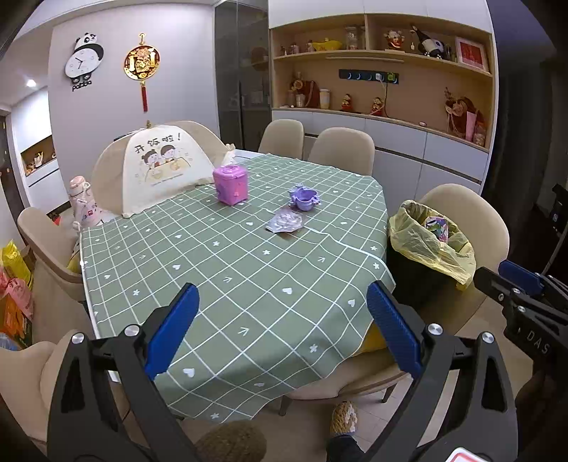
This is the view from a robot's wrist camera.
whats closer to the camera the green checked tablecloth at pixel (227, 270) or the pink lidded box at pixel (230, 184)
the green checked tablecloth
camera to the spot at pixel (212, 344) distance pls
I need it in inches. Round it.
10 in
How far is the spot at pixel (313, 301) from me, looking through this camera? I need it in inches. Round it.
13 in
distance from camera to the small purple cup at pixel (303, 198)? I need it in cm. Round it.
58 cm
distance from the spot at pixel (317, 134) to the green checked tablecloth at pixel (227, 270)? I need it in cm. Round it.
142 cm
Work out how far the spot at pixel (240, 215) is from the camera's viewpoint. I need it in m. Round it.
0.54 m
